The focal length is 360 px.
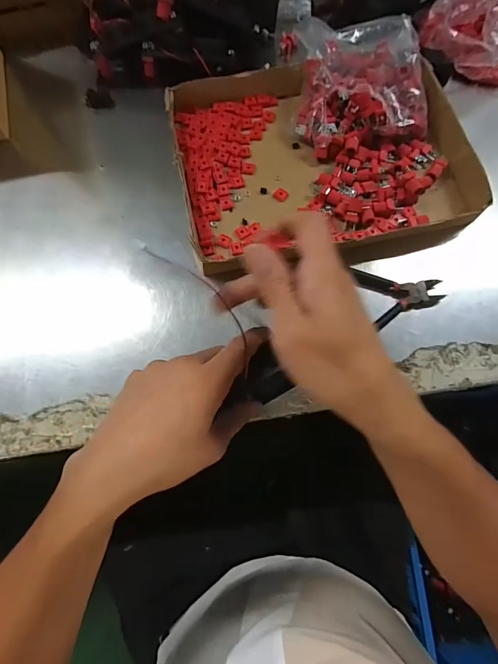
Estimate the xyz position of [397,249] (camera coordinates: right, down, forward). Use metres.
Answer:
(0.159, -0.089, 0.385)

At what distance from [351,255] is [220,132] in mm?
213

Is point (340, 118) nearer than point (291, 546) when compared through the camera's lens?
Yes

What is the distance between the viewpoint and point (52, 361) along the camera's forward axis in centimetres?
35.1

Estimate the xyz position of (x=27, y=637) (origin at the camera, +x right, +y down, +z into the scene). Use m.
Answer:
(-0.135, 0.186, 0.227)

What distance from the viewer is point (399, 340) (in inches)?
14.09

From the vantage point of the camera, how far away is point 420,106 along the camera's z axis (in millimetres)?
393

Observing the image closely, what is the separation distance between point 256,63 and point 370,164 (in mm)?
201

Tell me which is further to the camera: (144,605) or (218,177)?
(144,605)

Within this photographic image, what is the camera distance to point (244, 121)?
16.76 inches

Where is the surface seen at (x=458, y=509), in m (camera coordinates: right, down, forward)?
(0.135, 0.114, 0.234)

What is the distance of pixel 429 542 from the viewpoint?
0.890 feet

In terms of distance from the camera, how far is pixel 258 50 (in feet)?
1.442

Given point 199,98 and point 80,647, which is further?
point 80,647

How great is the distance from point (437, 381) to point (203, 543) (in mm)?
384

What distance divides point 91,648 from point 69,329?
45.92 inches

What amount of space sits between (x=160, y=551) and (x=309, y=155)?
0.550 meters

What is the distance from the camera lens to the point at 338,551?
49.4 centimetres

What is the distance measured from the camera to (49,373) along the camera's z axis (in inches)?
13.70

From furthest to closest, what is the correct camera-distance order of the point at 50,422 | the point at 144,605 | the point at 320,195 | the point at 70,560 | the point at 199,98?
the point at 144,605, the point at 199,98, the point at 320,195, the point at 50,422, the point at 70,560

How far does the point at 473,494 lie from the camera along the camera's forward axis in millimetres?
223

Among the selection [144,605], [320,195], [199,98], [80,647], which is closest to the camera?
[320,195]

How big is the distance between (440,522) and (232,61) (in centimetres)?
51.7
